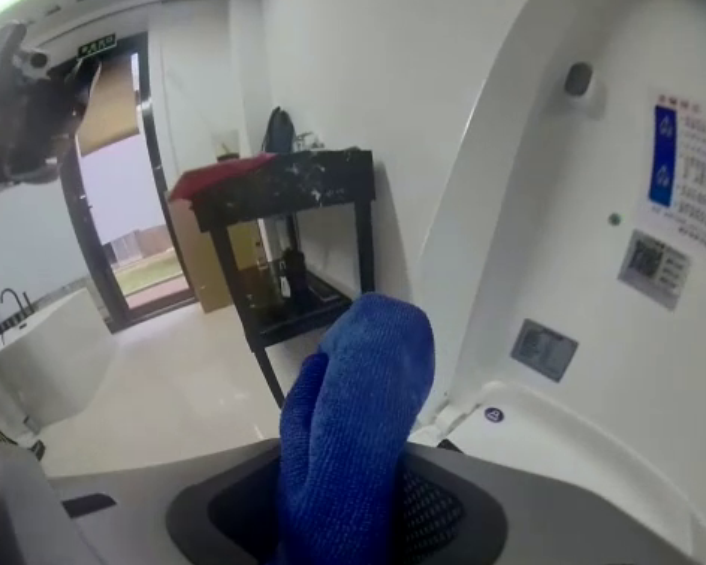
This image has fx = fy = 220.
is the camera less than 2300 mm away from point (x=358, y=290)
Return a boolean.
True
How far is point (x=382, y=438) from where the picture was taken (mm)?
70
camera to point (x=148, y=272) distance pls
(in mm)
1628
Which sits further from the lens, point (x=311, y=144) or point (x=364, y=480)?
point (x=311, y=144)
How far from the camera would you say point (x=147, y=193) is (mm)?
1295
